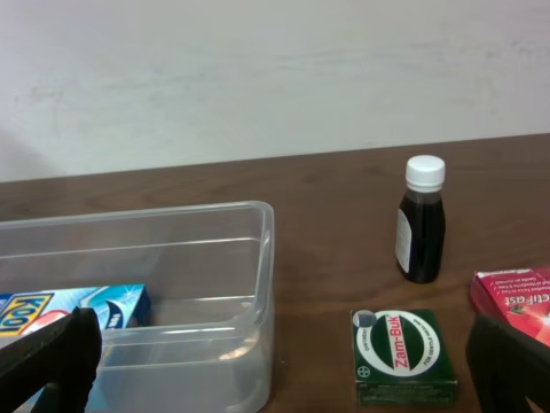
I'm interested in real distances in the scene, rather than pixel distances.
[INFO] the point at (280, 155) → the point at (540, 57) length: 402 mm.
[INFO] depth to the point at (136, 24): 511 mm.
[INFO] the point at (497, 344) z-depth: 82 mm.
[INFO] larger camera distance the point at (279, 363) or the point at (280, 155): The point at (280, 155).
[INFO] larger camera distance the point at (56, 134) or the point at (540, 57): The point at (56, 134).
